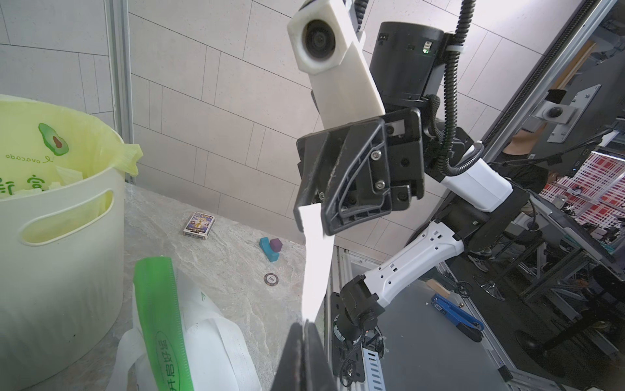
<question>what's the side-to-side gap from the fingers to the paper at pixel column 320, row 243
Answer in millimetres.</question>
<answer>right: 9 millimetres</answer>
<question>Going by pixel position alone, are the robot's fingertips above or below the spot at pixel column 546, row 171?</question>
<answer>below</answer>
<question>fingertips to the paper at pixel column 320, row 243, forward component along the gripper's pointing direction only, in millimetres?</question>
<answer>around 38 millimetres</answer>
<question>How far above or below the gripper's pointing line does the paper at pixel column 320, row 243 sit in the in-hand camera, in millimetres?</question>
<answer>up: 15 millimetres</answer>
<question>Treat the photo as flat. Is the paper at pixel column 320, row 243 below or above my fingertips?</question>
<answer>above</answer>
